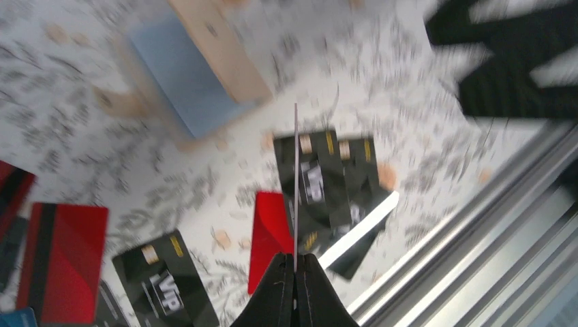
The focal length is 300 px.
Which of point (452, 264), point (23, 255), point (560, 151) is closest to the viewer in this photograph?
point (23, 255)

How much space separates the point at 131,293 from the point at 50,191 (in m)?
0.097

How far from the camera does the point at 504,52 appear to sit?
6.9 centimetres

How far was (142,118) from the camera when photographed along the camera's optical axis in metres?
0.230

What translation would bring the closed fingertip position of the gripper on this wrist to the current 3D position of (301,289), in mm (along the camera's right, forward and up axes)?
(1, -25, 4)

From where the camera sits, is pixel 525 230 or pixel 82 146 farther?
pixel 525 230

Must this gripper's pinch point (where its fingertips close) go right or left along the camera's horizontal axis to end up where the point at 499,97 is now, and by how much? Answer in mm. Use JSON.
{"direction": "right", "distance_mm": 53}

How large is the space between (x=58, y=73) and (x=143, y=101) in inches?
2.53

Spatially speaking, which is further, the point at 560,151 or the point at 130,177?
the point at 560,151

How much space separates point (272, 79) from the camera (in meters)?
0.246

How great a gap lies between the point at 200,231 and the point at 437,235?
20.5 cm

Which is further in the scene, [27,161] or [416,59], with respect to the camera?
[416,59]

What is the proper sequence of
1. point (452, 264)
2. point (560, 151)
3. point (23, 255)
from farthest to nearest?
1. point (560, 151)
2. point (452, 264)
3. point (23, 255)

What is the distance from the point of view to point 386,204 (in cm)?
25.6

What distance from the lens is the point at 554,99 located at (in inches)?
2.85

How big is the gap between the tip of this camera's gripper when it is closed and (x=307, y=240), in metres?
0.152

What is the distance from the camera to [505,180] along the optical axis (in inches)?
10.81

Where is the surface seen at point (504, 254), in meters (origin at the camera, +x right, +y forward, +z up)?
(0.196, 0.267, -0.084)

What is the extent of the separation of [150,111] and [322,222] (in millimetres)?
164

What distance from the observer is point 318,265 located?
82mm

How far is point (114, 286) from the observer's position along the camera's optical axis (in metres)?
0.221

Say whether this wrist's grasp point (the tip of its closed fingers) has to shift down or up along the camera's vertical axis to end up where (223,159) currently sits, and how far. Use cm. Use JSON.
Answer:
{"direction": "up", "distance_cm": 3.7}

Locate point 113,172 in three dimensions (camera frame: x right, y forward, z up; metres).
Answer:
(-0.136, 0.225, -0.008)

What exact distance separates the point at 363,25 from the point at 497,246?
0.234 meters

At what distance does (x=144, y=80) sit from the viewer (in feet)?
0.757

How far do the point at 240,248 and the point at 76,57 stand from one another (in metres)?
0.195

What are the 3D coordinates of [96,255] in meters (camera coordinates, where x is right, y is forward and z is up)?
(-0.146, 0.220, -0.070)
